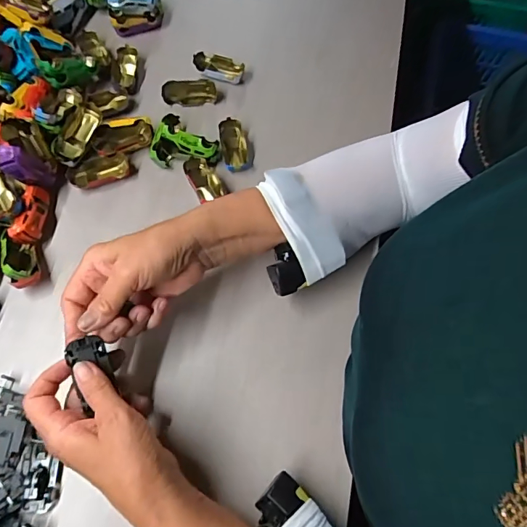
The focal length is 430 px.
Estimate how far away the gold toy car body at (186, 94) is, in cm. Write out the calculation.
Edge pixels: (161, 94), (218, 92)
Physical span ≈ 7.0 cm
Span in the image = √((218 − 161)² + (94 − 92)²) = 57 px
Depth = focal length × physical span ÷ span in the image = 430 × 7.0 ÷ 57 = 52.8 cm
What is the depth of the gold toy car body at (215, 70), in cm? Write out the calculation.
Edge pixels: (192, 62), (244, 73)
Physical span ≈ 6.6 cm
Span in the image = √((244 − 192)² + (73 − 62)²) = 53 px
Depth = focal length × physical span ÷ span in the image = 430 × 6.6 ÷ 53 = 53.5 cm
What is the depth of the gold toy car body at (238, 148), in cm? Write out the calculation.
Edge pixels: (229, 117), (240, 172)
Physical span ≈ 6.5 cm
Span in the image = √((240 − 229)² + (172 − 117)²) = 56 px
Depth = focal length × physical span ÷ span in the image = 430 × 6.5 ÷ 56 = 49.9 cm
